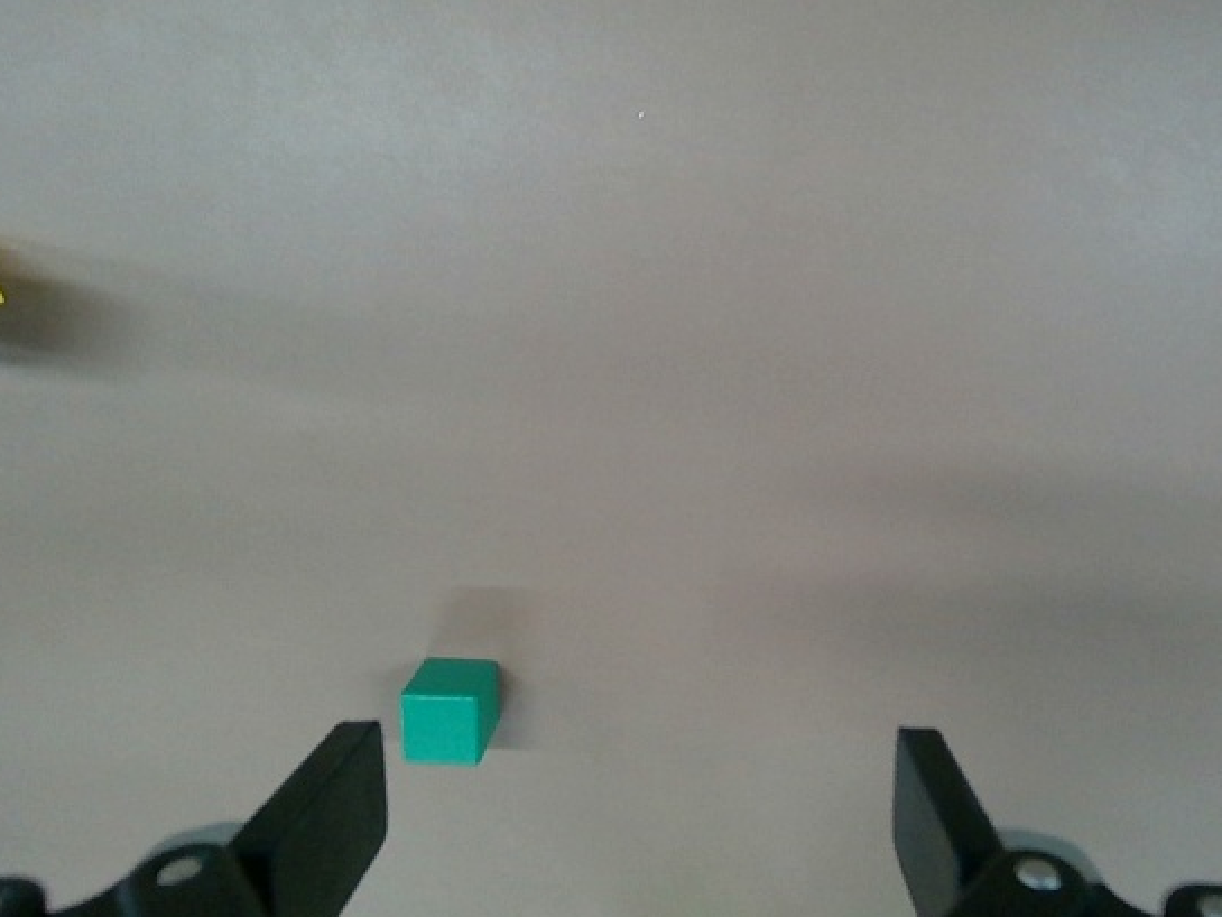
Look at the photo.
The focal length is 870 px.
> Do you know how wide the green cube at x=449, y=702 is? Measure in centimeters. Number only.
6.4
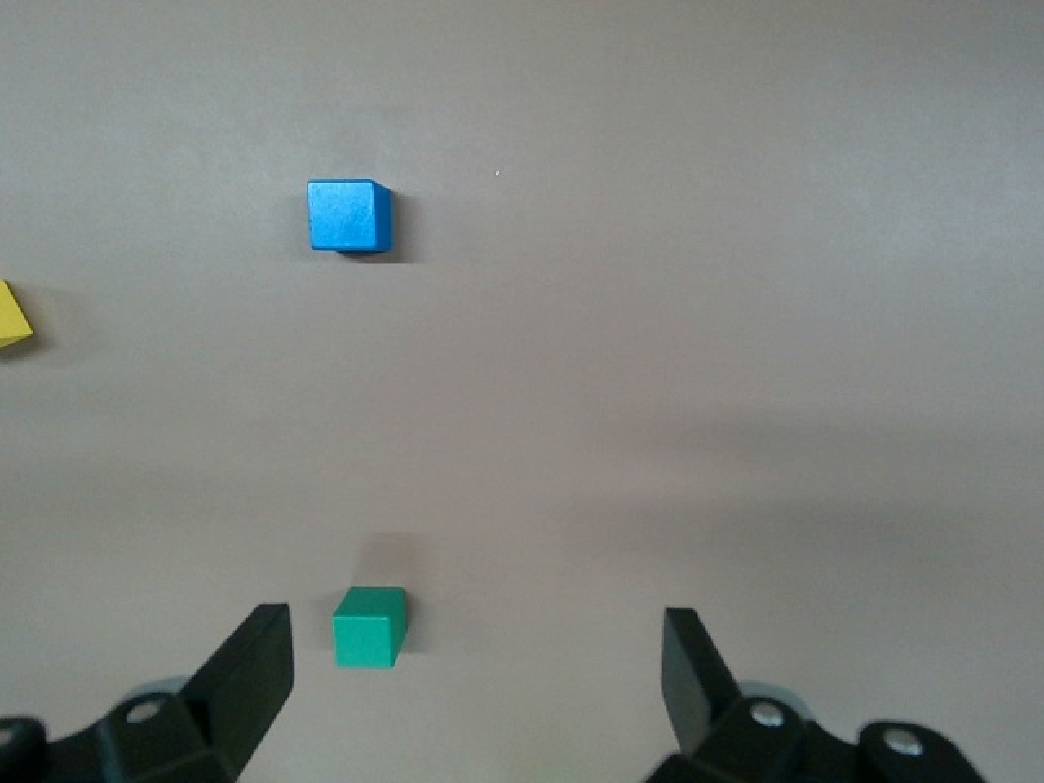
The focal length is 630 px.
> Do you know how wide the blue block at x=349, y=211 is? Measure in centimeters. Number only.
6.1
